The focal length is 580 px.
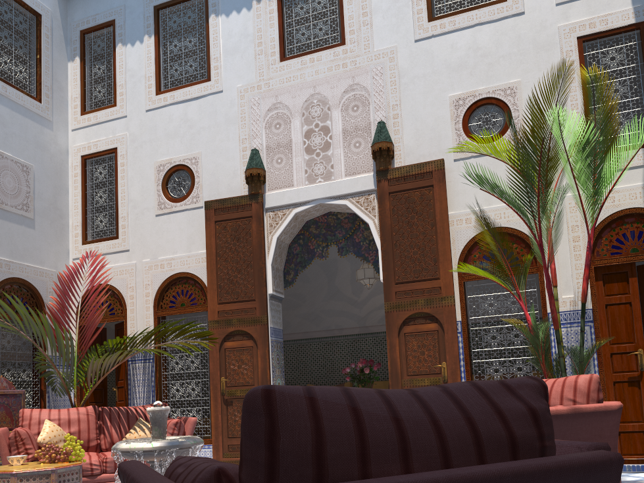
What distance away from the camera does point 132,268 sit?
5.82 m

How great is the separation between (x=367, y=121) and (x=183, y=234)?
204 cm

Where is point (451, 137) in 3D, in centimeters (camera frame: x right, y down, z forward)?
(107, -85, 496)

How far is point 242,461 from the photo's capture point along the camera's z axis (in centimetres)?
77

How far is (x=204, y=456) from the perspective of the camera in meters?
5.08

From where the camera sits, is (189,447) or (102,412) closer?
(189,447)

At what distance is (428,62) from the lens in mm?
5190

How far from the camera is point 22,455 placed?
355 centimetres

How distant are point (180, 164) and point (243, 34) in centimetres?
137

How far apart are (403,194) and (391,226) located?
28 centimetres

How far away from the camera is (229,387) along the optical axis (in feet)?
16.6

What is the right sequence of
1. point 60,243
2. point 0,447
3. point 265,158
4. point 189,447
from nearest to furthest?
point 189,447
point 0,447
point 265,158
point 60,243

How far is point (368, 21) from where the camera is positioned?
216 inches

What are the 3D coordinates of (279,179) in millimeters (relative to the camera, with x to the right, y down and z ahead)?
(-385, -557, 5442)

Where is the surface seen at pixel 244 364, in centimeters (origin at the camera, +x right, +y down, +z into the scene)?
(-70, 109, 507)

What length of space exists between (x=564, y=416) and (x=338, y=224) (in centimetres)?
316

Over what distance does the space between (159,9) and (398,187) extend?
3.35 m

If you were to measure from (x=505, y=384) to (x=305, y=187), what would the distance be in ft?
14.6

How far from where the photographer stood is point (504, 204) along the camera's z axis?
15.3 ft

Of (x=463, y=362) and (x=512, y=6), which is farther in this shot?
(x=512, y=6)

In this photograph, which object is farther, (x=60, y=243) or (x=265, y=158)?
(x=60, y=243)

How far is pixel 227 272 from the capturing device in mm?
5321

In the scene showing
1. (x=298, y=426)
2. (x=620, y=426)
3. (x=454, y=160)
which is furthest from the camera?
(x=454, y=160)
